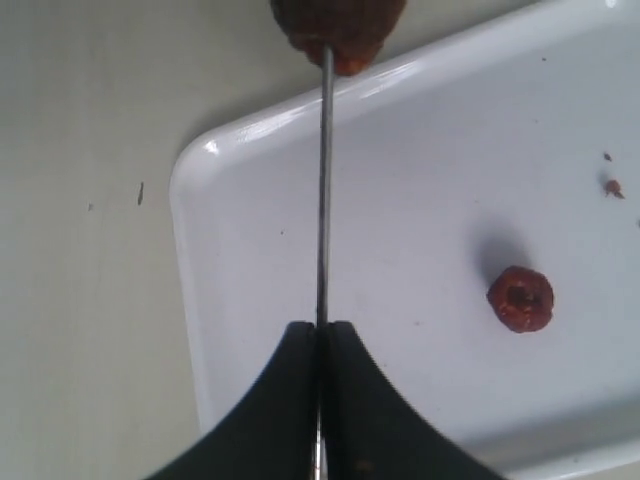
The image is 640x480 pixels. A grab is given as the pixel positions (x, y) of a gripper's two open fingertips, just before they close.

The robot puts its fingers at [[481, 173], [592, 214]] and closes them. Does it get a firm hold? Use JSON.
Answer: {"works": false, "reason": "misses"}

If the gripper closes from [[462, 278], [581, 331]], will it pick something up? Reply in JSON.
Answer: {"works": true}

